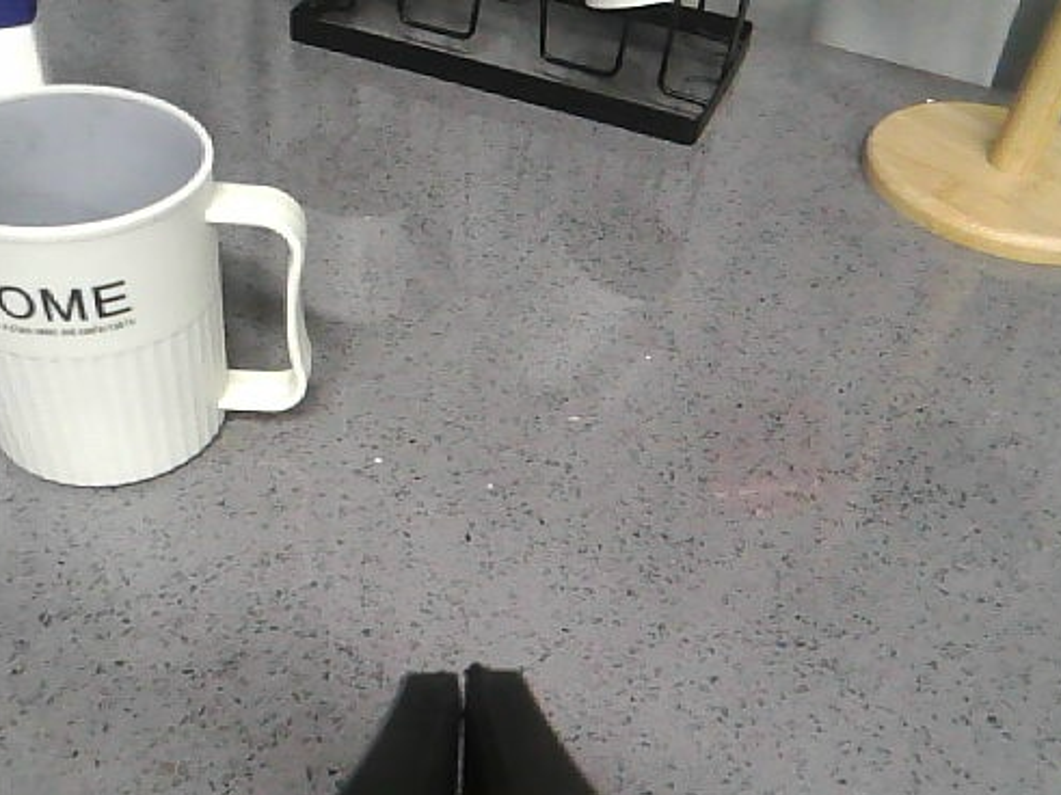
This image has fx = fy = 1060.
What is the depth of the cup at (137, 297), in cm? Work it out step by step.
Physical size ~ 11.8 cm
Edge pixels: (59, 88), (195, 452)
Size in the image = sqrt((195 - 59)**2 + (452 - 88)**2) = 389 px
Depth = focal length * physical size / size in the image = 1060 * 11.8 / 389 = 32.2 cm
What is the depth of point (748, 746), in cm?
29.3
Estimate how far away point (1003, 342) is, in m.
0.435
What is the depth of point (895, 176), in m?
0.502
